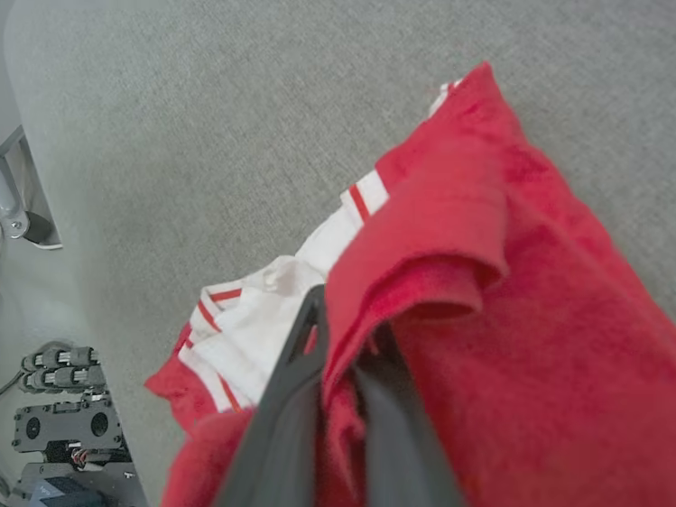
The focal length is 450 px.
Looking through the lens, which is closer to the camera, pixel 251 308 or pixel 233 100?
pixel 251 308

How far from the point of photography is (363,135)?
0.200 meters

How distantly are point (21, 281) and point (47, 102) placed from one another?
2.402 ft

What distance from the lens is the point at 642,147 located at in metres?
0.155

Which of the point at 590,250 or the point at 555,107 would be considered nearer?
the point at 590,250

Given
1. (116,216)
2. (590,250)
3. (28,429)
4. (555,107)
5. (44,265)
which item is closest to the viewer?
(590,250)

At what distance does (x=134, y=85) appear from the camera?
28.2 cm

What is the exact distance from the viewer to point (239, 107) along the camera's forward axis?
0.235m

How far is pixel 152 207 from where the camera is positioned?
0.249 metres

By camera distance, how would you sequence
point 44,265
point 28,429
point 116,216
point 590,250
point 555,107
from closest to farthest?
point 590,250, point 555,107, point 116,216, point 28,429, point 44,265

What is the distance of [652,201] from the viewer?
0.148 metres

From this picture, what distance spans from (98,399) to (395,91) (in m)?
0.454

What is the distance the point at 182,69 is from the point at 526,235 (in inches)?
8.72

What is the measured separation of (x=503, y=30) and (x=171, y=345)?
213 millimetres

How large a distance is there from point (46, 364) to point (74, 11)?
38.7 cm

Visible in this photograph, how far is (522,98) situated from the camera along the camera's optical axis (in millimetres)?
176

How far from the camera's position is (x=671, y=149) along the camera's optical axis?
15.1cm

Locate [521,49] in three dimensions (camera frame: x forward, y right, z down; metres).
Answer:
(0.183, 0.075, -0.084)

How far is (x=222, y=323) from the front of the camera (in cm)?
18.6

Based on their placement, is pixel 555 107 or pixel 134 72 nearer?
pixel 555 107

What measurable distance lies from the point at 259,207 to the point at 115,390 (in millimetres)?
130

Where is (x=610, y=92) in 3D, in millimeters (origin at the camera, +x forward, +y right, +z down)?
(165, 102, -60)

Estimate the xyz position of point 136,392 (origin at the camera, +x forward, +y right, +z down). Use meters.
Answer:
(0.226, -0.106, 0.073)
